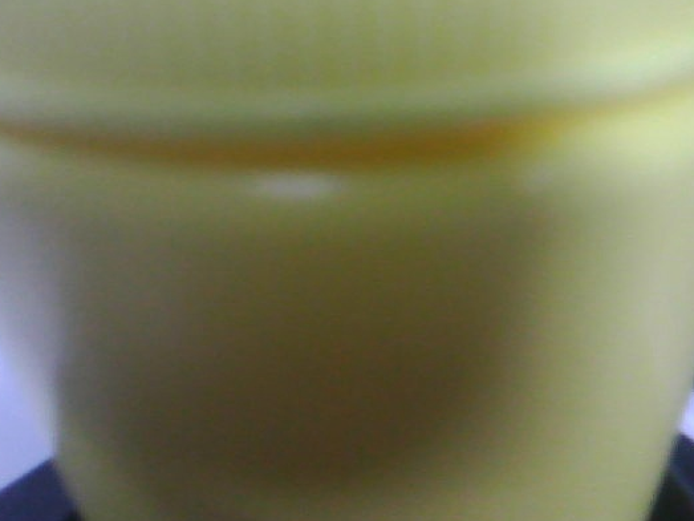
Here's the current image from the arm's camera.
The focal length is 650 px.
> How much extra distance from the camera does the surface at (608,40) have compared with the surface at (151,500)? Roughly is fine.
Just about 4 in.
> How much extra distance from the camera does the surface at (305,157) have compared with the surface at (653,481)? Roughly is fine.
Just about 2 in.
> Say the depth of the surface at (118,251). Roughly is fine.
Estimated at 4 in.
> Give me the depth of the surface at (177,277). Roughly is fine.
4 in, roughly.
